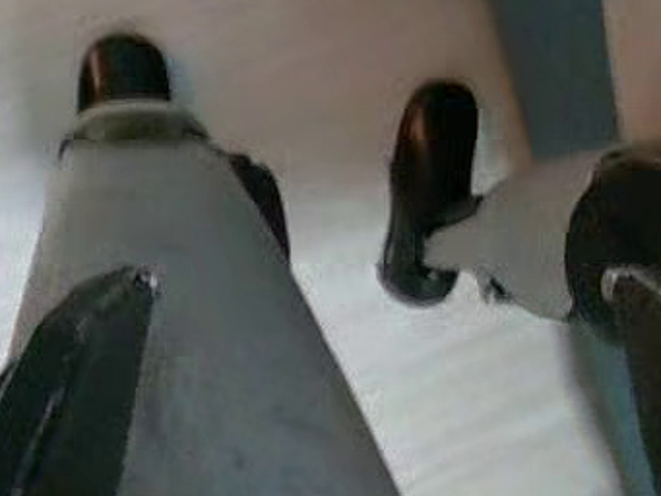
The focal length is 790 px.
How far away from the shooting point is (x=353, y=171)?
2.206 ft

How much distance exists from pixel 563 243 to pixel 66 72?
0.40 m

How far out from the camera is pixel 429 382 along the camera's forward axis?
0.76 m

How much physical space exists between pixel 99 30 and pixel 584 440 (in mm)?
615

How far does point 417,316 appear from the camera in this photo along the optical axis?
72.7 cm

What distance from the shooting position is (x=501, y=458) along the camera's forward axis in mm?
813

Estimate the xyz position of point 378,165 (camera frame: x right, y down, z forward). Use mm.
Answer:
(41, -72, 677)

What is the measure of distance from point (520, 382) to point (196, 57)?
435mm

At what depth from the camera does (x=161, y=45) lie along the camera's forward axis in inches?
23.60

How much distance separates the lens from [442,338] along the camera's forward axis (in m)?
0.74

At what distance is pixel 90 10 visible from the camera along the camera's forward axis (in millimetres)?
581

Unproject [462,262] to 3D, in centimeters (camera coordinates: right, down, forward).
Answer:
(9.5, 0.9, 57.8)

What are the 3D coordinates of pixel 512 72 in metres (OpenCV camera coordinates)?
(0.158, -0.153, 0.678)

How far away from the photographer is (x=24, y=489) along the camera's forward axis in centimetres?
7.3

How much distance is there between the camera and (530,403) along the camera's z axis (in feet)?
2.60
